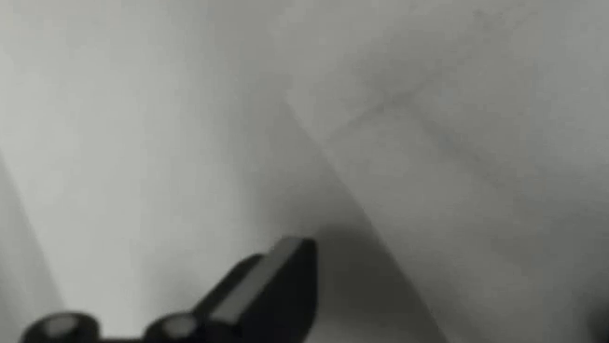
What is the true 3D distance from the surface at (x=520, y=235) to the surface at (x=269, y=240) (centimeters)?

Estimated: 5.4 centimeters.

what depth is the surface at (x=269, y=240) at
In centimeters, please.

I'd say 15.2 centimeters.

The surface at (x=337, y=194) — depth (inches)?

5.9 inches from the camera.

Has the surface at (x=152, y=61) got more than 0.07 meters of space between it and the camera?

Yes

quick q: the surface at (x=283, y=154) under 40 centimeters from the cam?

Yes

